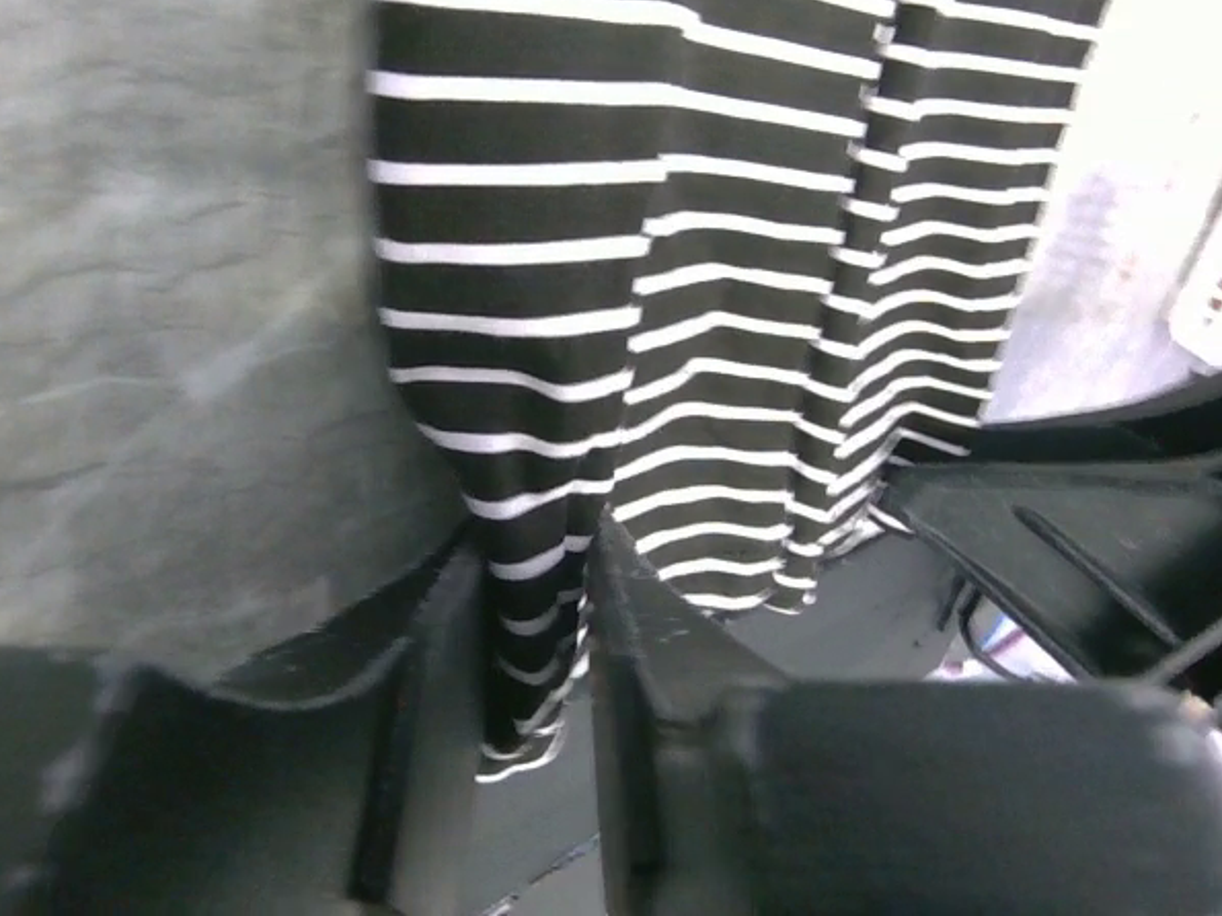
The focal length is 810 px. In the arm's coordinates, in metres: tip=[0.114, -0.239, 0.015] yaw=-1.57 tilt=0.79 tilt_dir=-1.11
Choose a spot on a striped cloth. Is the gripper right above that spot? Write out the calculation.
Striped cloth: pixel (736, 237)
Spot straight below the gripper: (538, 523)
Offset right in the image ≈ 0.051 m
Offset up in the image ≈ 0.043 m
Image right, in the arm's axes = (cos(yaw), sin(yaw)) = (cos(-1.57), sin(-1.57)) = (0.001, -1.000)
Image up, in the arm's axes = (-sin(yaw), cos(yaw)) = (1.000, 0.001)
Move = offset right · image right + offset up · image up = 0.051 · (0.001, -1.000) + 0.043 · (1.000, 0.001) = (0.043, -0.051) m
Target = tip + move = (0.114, -0.239) + (0.043, -0.051) = (0.157, -0.290) m
Distance to move = √(0.043² + (-0.051)²) = 0.067 m
Lined up (within 0.02 m)? 0.067 ≥ 0.02, so no
